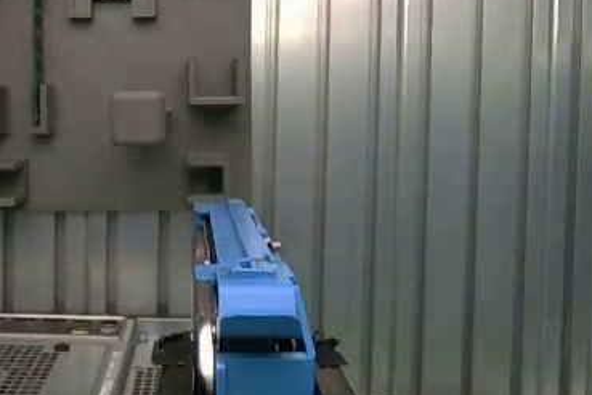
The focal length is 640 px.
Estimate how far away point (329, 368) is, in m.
0.138
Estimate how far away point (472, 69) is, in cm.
49.2
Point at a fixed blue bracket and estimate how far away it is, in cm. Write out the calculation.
Position in the image: (265, 370)
Opposite edges: (218, 346), (311, 335)
Size in the image = sqrt((311 - 218)^2 + (346 - 335)^2) = 94 px
Physical size ≈ 2.0 cm
Distance from the camera = focal length * physical size / size in the image = 640 * 2.0 / 94 = 13.6 cm
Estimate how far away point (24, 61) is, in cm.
47.2
